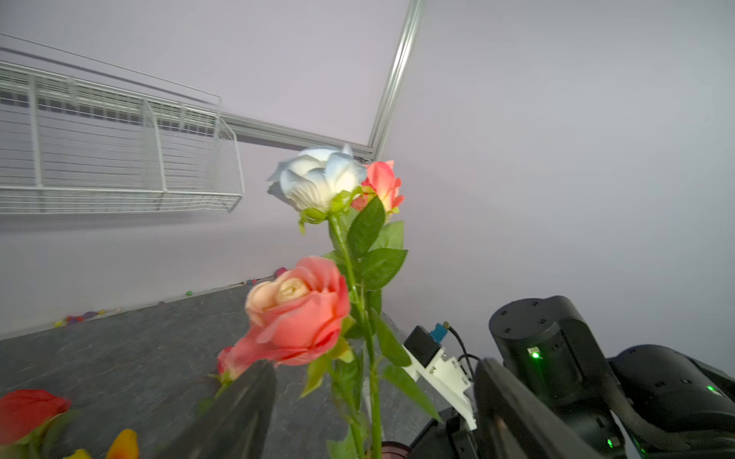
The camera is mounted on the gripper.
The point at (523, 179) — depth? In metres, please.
Its depth is about 0.560 metres.
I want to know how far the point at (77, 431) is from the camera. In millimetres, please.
That's 349 millimetres.
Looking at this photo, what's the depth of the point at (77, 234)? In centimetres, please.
Maybe 44.6 centimetres.
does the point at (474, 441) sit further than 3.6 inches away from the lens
yes
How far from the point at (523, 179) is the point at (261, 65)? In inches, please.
It comes to 23.2 inches.
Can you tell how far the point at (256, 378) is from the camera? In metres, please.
0.085 metres.
